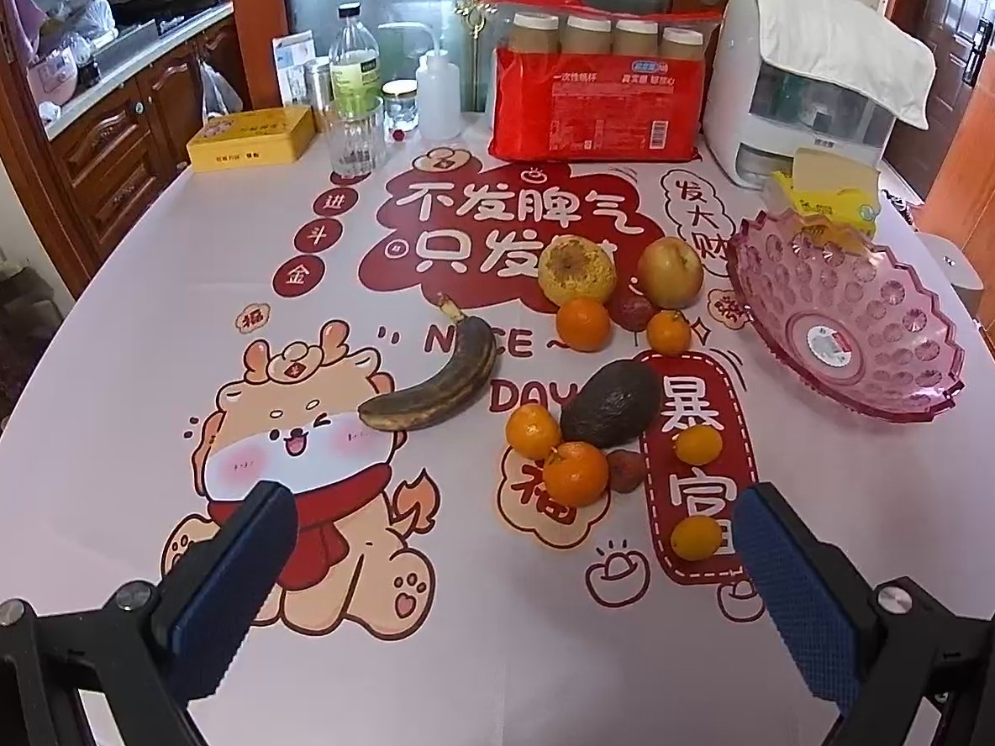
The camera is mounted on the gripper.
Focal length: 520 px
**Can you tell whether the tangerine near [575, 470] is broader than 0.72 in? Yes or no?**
Yes.

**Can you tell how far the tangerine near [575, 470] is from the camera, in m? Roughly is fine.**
0.33 m.

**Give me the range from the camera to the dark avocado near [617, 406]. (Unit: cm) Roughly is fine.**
36 cm.

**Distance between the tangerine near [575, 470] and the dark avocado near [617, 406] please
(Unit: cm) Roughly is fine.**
6 cm.

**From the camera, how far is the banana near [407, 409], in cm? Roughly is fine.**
37 cm.

